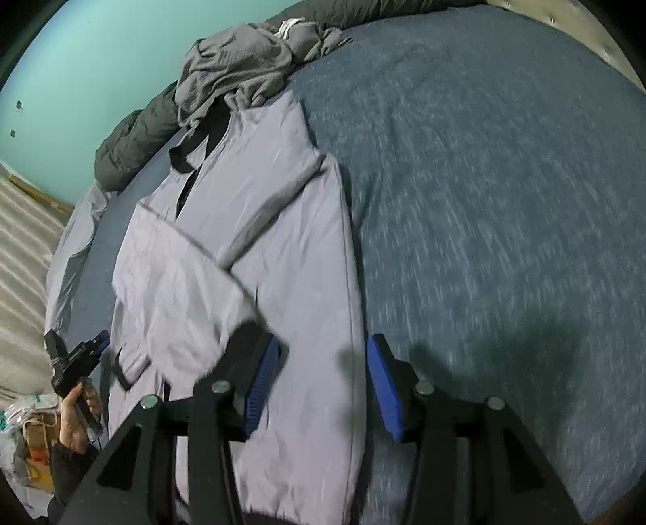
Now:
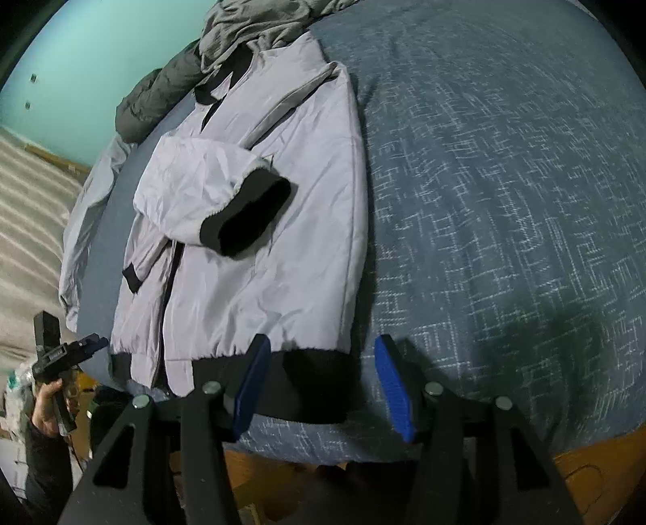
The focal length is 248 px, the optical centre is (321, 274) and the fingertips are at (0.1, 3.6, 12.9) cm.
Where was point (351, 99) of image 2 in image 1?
[345, 217]
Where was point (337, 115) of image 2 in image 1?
[328, 243]
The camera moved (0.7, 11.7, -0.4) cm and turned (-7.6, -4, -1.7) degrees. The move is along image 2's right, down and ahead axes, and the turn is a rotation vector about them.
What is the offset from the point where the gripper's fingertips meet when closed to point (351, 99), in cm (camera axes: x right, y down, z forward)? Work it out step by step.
In image 1: (345, 217)
Lens distortion: too large to triangulate
Depth by eye ≈ 22.4 cm
Right of the camera ≈ 3.4 cm
Down from the camera ≈ -19.5 cm
From the fingertips = (right, down, depth) − fingertips = (3.4, -19.5, 22.4) − (0.1, 3.6, 12.9) = (3.3, -23.1, 9.5) cm
Is that point where the fingertips would close? no
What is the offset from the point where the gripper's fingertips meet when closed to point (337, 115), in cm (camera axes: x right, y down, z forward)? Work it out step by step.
In image 1: (328, 243)
Lens distortion: too large to triangulate
Depth by eye ≈ 22.3 cm
Right of the camera ≈ 1.7 cm
Down from the camera ≈ -16.9 cm
From the fingertips = (right, down, depth) − fingertips = (1.7, -16.9, 22.3) − (0.1, 3.6, 12.9) = (1.6, -20.5, 9.4) cm
Is that point where the fingertips would close? no
